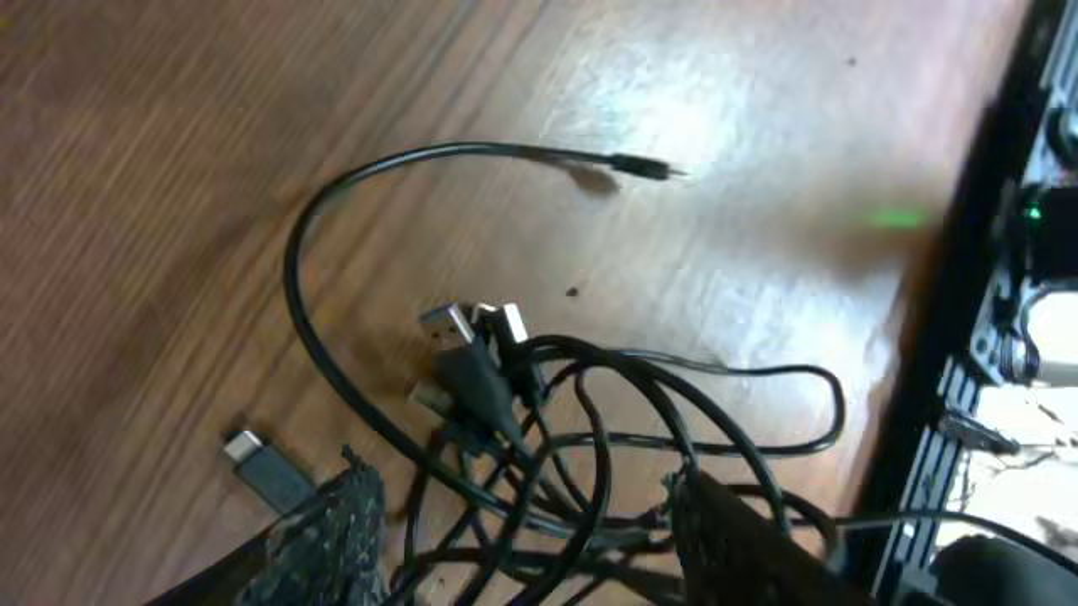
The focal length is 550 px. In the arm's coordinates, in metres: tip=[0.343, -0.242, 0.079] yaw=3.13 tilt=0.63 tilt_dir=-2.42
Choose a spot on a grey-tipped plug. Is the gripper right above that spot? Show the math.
Grey-tipped plug: at (261, 463)
Spot straight below the gripper: (398, 391)
Gap right in the image ≈ -0.041 m
Gap up in the image ≈ -0.017 m
Image right, in the arm's axes = (cos(yaw), sin(yaw)) = (cos(3.13), sin(3.13)) = (-1.000, 0.012)
Image up, in the arm's axes = (-sin(yaw), cos(yaw)) = (-0.012, -1.000)
Move = gap right × image right + gap up × image up = -0.041 × (-1.000, 0.012) + (-0.017) × (-0.012, -1.000) = (0.041, 0.017) m
Target = tip + move = (0.343, -0.242) + (0.041, 0.017) = (0.384, -0.225) m
Length of the move = √(0.041² + 0.017²) = 0.044 m
Lined up (within 0.02 m)? 0.044 ≥ 0.02, so no
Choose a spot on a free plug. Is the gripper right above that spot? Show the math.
Free plug: at (649, 167)
Spot straight below the gripper: (398, 391)
Gap right in the image ≈ 0.098 m
Gap up in the image ≈ 0.081 m
Image right, in the arm's axes = (cos(yaw), sin(yaw)) = (cos(3.13), sin(3.13)) = (-1.000, 0.012)
Image up, in the arm's axes = (-sin(yaw), cos(yaw)) = (-0.012, -1.000)
Move = gap right × image right + gap up × image up = 0.098 × (-1.000, 0.012) + 0.081 × (-0.012, -1.000) = (-0.099, -0.080) m
Target = tip + move = (0.343, -0.242) + (-0.099, -0.080) = (0.244, -0.322) m
Length of the move = √((-0.099)² + (-0.080)²) = 0.127 m
Lined up (within 0.02 m)? 0.127 ≥ 0.02, so no
